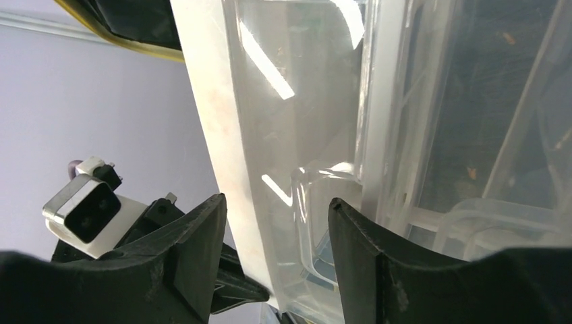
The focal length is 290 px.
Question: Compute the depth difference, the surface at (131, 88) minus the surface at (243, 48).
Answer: 707 millimeters.

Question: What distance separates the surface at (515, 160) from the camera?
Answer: 197 millimeters.

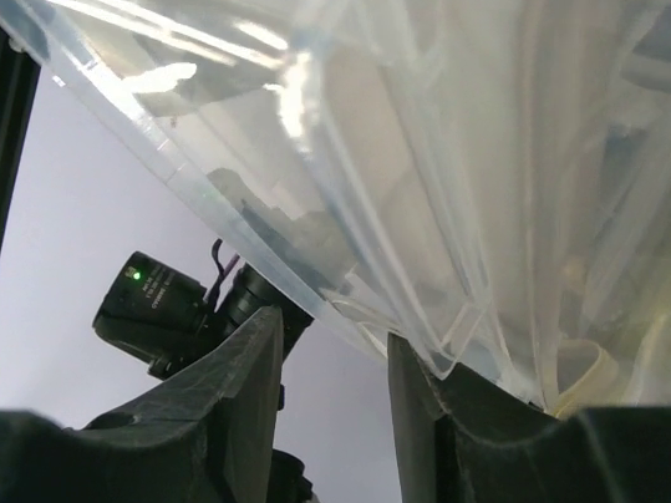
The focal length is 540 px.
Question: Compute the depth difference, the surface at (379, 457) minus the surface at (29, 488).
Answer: 1039 millimeters.

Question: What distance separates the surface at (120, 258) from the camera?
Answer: 974 millimeters.

